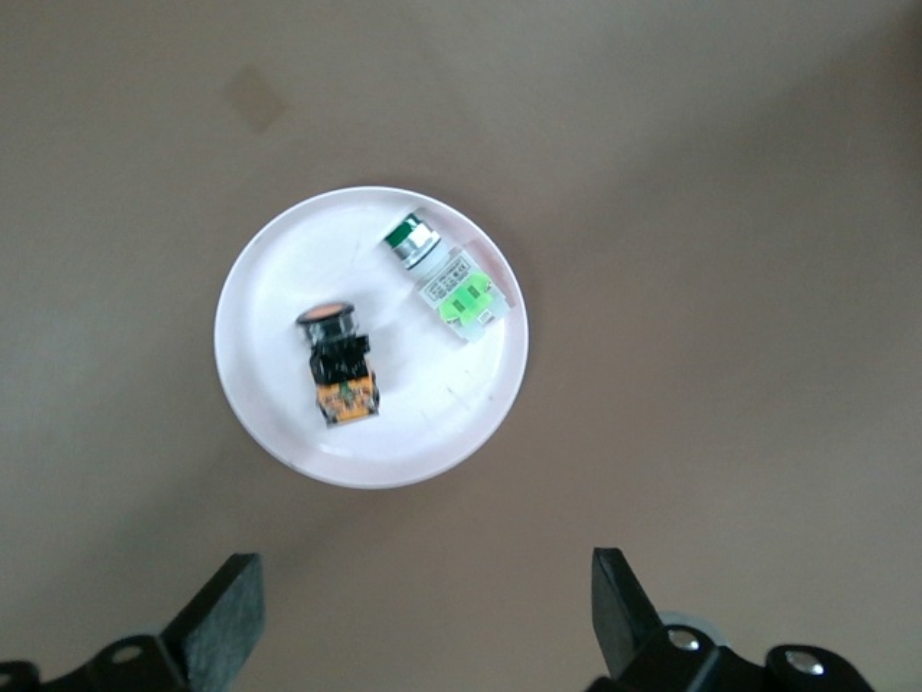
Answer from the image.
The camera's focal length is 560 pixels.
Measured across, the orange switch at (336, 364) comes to 3 cm.
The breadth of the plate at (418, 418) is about 19 cm.
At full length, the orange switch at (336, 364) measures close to 7 cm.
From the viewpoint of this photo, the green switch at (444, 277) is 32 cm away.
